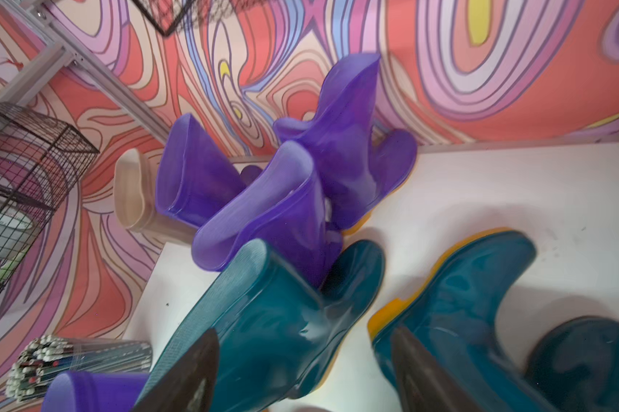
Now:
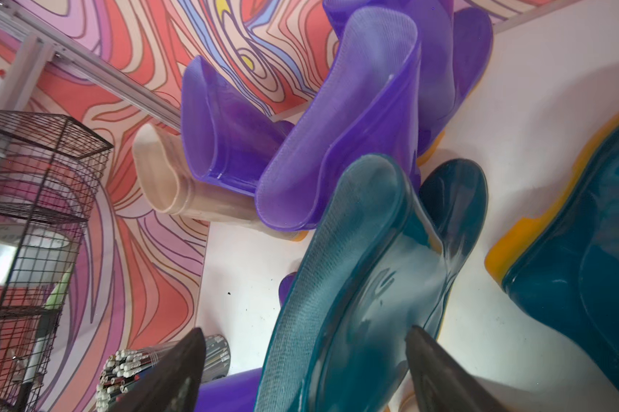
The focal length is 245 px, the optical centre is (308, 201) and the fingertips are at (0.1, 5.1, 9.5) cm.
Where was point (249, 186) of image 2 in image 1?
[199, 223]
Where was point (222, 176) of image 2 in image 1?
[180, 212]
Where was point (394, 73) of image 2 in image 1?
[294, 190]
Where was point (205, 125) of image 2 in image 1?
[177, 171]
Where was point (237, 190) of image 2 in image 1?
[190, 224]
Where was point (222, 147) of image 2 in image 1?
[184, 192]
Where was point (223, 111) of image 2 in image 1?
[195, 163]
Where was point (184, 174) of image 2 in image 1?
[151, 202]
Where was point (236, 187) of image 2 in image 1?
[189, 222]
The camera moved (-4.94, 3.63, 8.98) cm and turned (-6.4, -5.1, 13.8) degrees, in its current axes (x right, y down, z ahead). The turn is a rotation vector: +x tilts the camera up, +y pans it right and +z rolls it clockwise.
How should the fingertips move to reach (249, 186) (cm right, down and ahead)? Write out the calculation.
Match in image 1: (199, 223)
Lens distortion: small, but non-square pixels can throw off triangulation
Depth by eye ~ 26.9 cm
Right of the camera = (x - centre x) * depth / focal length = (249 - 308) * 26.9 / 245 = -6.5 cm
Down from the camera = (y - centre y) * depth / focal length = (186 - 201) * 26.9 / 245 = -1.6 cm
From the fingertips = (right, down, depth) - fingertips = (-6.5, -1.6, 26.9) - (0.1, 5.1, 9.5) = (-6.6, -6.7, 17.4) cm
Between the fingers? no
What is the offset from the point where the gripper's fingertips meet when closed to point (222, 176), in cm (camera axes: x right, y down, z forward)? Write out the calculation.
Match in image 1: (180, 212)
Lens distortion: small, but non-square pixels can throw off triangulation
Depth by eye ~ 23.4 cm
Right of the camera = (x - centre x) * depth / focal length = (222 - 308) * 23.4 / 245 = -8.2 cm
Down from the camera = (y - centre y) * depth / focal length = (176 - 201) * 23.4 / 245 = -2.4 cm
From the fingertips = (right, down, depth) - fingertips = (-8.2, -2.4, 23.4) - (0.1, 5.1, 9.5) = (-8.3, -7.5, 13.9) cm
Between the fingers? no
